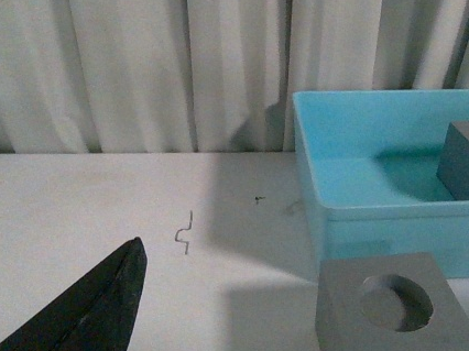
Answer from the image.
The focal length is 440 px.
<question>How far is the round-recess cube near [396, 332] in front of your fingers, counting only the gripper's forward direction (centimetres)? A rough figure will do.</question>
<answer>11 cm.</answer>
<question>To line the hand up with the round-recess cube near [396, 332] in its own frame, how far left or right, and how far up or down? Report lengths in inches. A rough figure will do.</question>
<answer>It's 3 in to the right and 7 in down.</answer>
